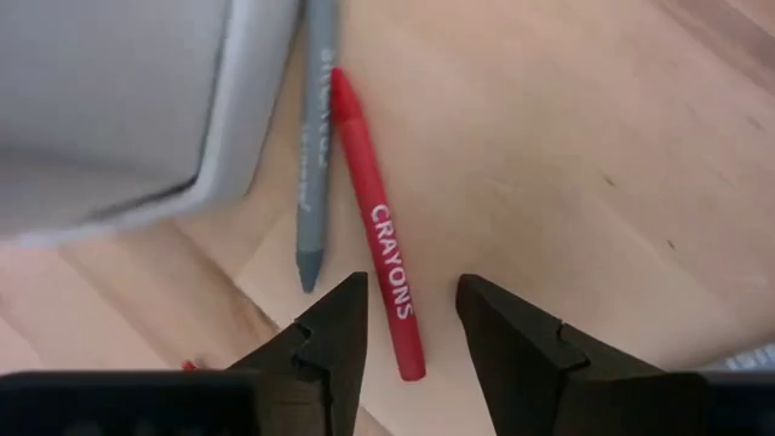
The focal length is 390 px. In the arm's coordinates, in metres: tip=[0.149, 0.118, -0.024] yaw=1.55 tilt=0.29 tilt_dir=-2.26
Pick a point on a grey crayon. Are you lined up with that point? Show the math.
Grey crayon: at (314, 158)
Going straight down, the gripper lands at: (421, 286)
Offset right in the image ≈ -0.026 m
Offset up in the image ≈ 0.034 m
Image right, in the arm's axes = (cos(yaw), sin(yaw)) = (cos(1.55), sin(1.55)) = (0.021, 1.000)
Image up, in the arm's axes = (-sin(yaw), cos(yaw)) = (-1.000, 0.021)
Move = offset right × image right + offset up × image up = -0.026 × (0.021, 1.000) + 0.034 × (-1.000, 0.021) = (-0.035, -0.025) m
Target = tip + move = (0.149, 0.118) + (-0.035, -0.025) = (0.114, 0.093) m
Length of the move = √((-0.035)² + (-0.025)²) = 0.043 m
Lined up (within 0.02 m)? 0.043 ≥ 0.02, so no
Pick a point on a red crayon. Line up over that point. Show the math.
Red crayon: at (378, 247)
Going straight down, the gripper lands at: (421, 286)
Offset right in the image ≈ -0.009 m
Offset up in the image ≈ 0.013 m
Image right, in the arm's axes = (cos(yaw), sin(yaw)) = (cos(1.55), sin(1.55)) = (0.021, 1.000)
Image up, in the arm's axes = (-sin(yaw), cos(yaw)) = (-1.000, 0.021)
Move = offset right × image right + offset up × image up = -0.009 × (0.021, 1.000) + 0.013 × (-1.000, 0.021) = (-0.013, -0.009) m
Target = tip + move = (0.149, 0.118) + (-0.013, -0.009) = (0.136, 0.109) m
Length of the move = √((-0.013)² + (-0.009)²) = 0.016 m
Lined up to begin with (within 0.02 m)? 0.016 < 0.02, so yes
